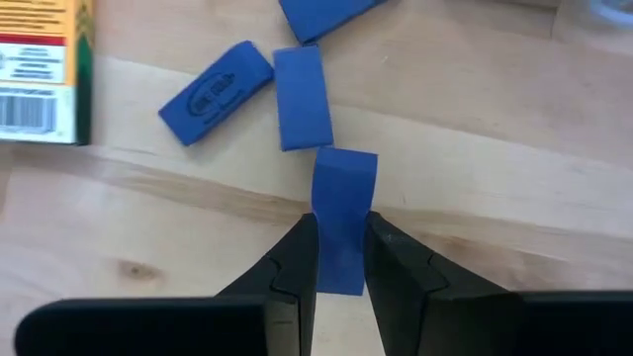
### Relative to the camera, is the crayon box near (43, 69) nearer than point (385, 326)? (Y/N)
N.

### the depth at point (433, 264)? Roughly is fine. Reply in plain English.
Point (433, 264) sits about 7 cm away.

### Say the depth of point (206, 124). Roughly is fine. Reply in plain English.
Close to 14 cm.

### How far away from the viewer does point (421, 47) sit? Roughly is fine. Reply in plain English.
The depth is 14 cm.

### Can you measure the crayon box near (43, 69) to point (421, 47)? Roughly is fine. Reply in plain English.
About 16 cm, straight-line.

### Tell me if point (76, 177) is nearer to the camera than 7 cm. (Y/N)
N.

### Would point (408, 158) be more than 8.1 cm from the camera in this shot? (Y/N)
Y.

